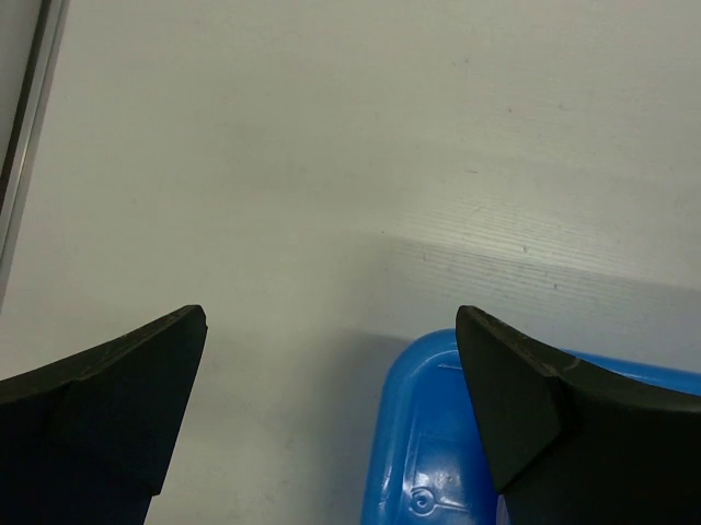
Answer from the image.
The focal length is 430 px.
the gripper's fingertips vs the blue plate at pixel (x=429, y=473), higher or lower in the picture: higher
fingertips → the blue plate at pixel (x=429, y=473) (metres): 0.262
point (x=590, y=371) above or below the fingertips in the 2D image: below
